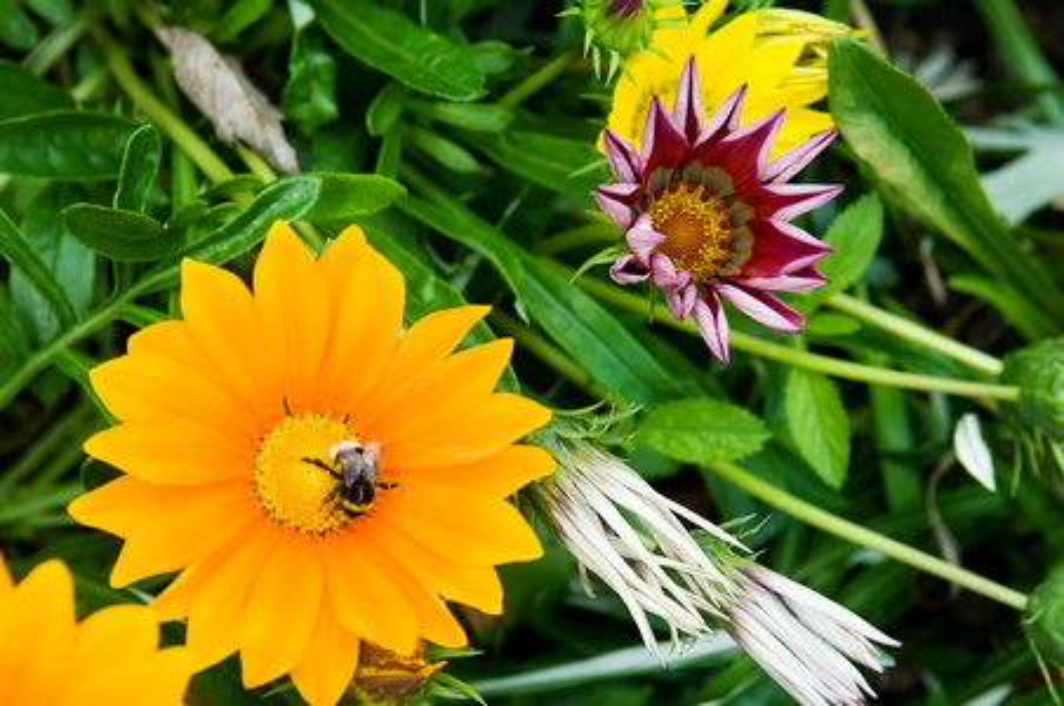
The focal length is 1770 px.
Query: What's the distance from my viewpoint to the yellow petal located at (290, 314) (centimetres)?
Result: 29.9 centimetres from the camera.
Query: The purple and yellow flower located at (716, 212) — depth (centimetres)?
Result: About 32.5 centimetres.
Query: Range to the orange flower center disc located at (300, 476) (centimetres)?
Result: Roughly 31.0 centimetres from the viewpoint.
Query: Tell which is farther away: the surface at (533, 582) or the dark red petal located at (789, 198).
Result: The surface at (533, 582) is the more distant one.
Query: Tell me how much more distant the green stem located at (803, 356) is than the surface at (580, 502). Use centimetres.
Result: Around 5.1 centimetres, I think.
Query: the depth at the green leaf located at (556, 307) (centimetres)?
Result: About 35.7 centimetres from the camera.
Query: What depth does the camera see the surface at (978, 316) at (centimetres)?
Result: It's 44.5 centimetres away.
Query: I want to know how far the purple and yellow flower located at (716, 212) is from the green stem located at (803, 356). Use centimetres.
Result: Somewhere around 4.9 centimetres.
